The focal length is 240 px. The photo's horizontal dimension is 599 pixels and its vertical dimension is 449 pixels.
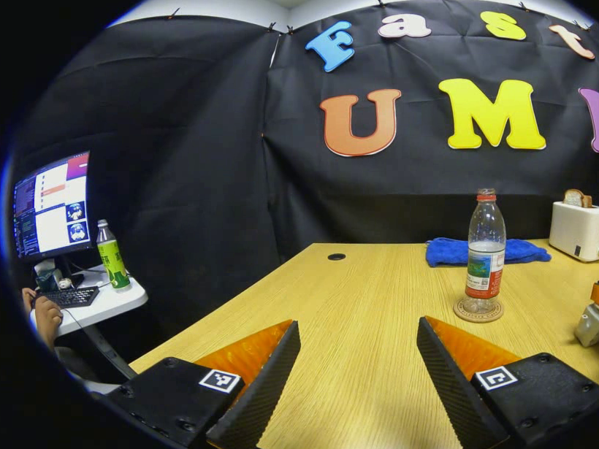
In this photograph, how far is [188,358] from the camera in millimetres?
256

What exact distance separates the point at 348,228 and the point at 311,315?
467 mm

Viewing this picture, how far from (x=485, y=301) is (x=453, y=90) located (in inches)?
27.11

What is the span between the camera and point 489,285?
0.24 metres

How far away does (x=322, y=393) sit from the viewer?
0.612ft

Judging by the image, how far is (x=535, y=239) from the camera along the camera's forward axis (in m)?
0.43

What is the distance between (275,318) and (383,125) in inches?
27.03

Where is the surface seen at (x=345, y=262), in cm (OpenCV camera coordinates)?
(11.6, 11.1, 58.2)

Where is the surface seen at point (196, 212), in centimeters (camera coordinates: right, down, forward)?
(-34.4, -4.3, 72.2)

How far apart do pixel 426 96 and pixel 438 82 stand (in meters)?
0.07

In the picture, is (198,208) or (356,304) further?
(198,208)

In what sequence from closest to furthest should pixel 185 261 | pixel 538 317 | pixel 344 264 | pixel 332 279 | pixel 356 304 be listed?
1. pixel 538 317
2. pixel 356 304
3. pixel 332 279
4. pixel 344 264
5. pixel 185 261

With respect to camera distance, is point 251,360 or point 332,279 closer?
point 251,360

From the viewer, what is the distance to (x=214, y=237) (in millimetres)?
764

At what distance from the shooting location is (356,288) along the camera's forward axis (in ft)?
1.41

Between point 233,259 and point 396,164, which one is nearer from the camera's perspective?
point 396,164

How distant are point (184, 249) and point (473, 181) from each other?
914 millimetres

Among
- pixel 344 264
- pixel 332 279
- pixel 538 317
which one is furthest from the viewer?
pixel 344 264

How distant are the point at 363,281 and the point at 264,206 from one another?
54.0 centimetres

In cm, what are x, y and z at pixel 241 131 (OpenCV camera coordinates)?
(-23.4, -38.0, 78.9)

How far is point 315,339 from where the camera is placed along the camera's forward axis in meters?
0.29

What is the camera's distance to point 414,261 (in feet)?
1.68

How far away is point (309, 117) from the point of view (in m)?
0.80
